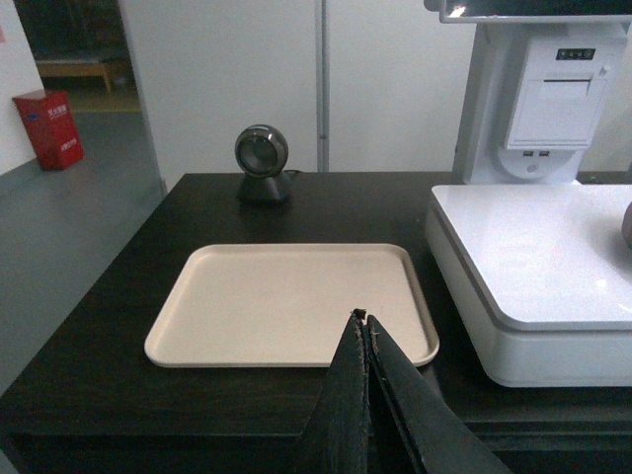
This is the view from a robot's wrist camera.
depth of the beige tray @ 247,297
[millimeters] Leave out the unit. 487
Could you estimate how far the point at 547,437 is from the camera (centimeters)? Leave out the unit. 34.2
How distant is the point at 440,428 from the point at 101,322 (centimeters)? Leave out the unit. 47.7
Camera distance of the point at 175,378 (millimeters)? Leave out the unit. 383
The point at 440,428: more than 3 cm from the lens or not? yes
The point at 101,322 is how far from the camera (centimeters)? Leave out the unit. 45.1
